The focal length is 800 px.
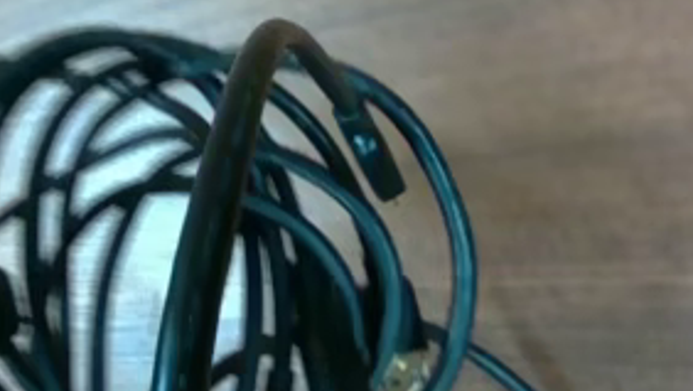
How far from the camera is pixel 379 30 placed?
0.32 m

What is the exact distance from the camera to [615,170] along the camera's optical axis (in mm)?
283

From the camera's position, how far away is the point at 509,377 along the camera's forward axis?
28.4cm

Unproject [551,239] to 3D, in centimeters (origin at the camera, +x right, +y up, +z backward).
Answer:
(6.6, -1.4, -28.9)

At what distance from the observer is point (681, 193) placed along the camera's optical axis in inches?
10.88

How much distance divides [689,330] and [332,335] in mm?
133

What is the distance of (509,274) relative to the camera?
0.29 meters

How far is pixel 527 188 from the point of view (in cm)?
29.2

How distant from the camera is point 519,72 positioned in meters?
0.30

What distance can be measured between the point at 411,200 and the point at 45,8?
0.21 m

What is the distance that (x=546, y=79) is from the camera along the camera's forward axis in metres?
0.29

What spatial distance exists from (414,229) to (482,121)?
4.6 cm

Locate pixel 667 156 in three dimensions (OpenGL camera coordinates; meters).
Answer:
(0.098, 0.013, -0.278)

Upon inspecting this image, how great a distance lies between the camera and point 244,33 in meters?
0.34

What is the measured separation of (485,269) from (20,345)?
6.67 inches

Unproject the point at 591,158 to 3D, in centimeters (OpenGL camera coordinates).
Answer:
(7.8, 1.3, -28.6)
